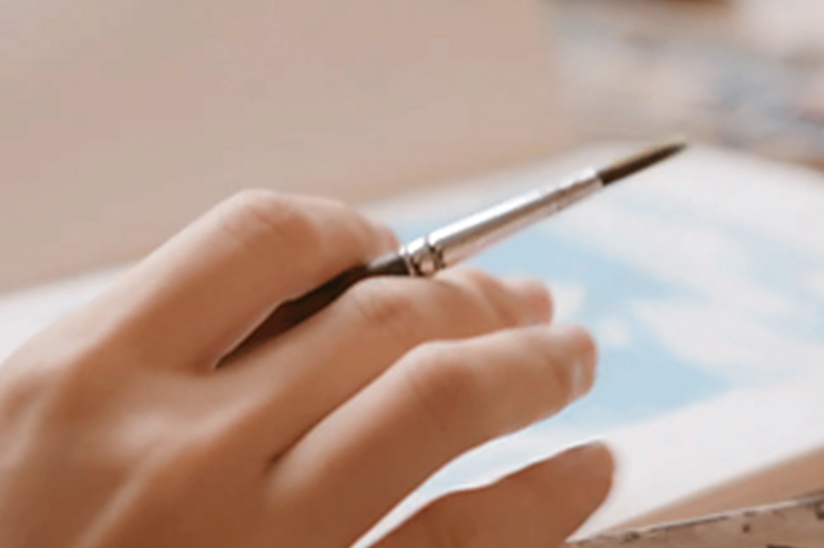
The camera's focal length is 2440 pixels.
i need the depth for the brush bristle
a: 893 millimetres b: 411 millimetres
b
is the point at [773, 285] nearer to camera compared to the point at [256, 517]
a: No b: Yes
a
Checking: how far is the paintbrush at [277, 322] from my camera right now?
a: 389 millimetres b: 775 millimetres
a
Determine whether the point at [535, 259] is positioned farther from the camera than the point at [337, 239].
a: Yes b: No
a
